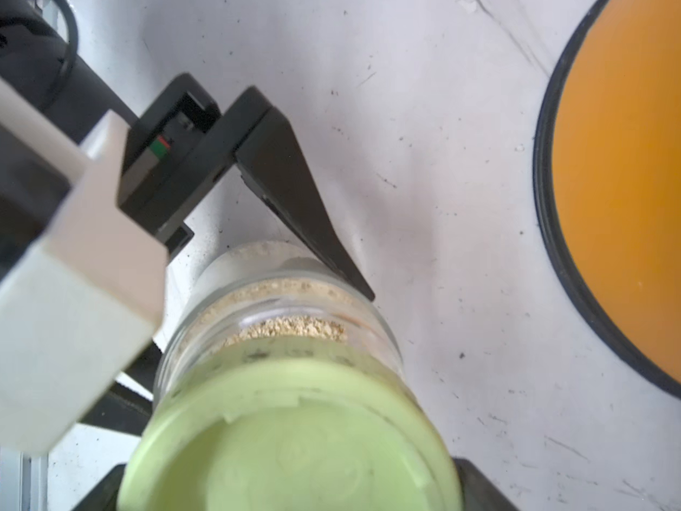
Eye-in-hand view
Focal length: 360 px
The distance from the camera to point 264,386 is 7.0 cm.
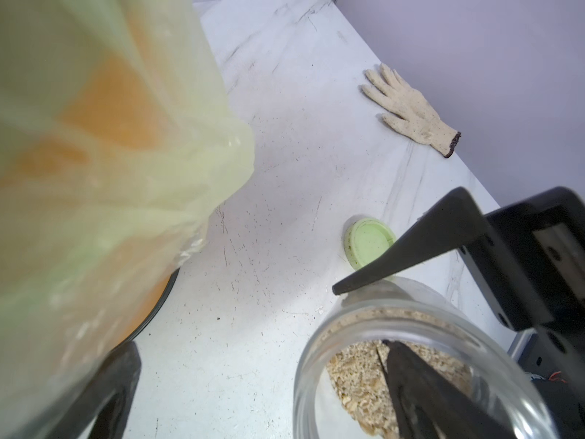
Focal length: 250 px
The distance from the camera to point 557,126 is 44.9 cm.
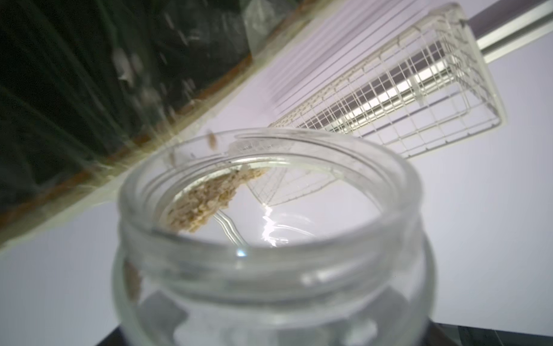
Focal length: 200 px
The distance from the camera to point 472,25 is 23.7 cm.
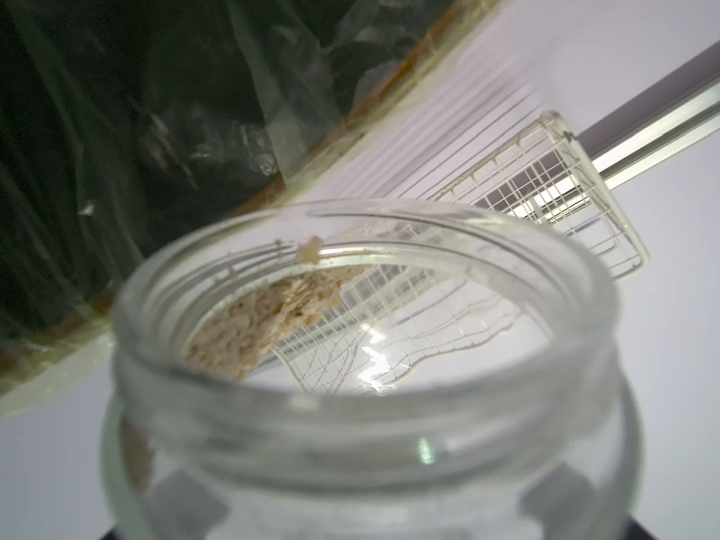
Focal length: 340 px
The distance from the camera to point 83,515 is 48.8 cm.
